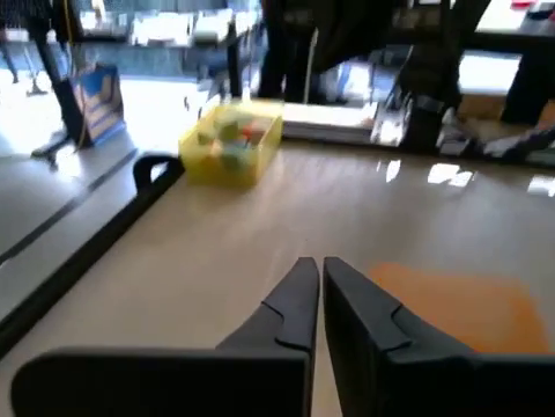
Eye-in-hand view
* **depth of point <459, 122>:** 65.6 cm
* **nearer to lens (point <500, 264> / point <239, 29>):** point <500, 264>
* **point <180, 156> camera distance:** 54.8 cm
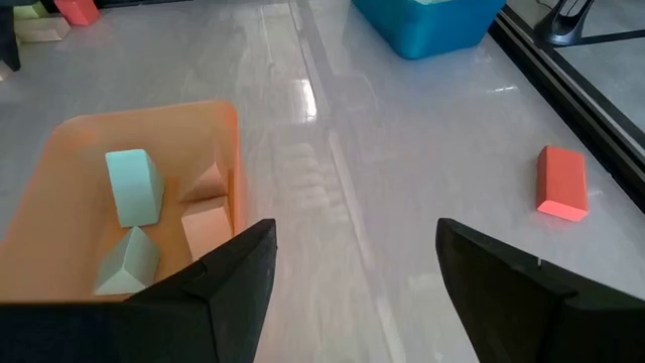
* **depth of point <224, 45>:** 40.0 cm
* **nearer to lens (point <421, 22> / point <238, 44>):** point <421, 22>
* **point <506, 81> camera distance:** 35.1 cm
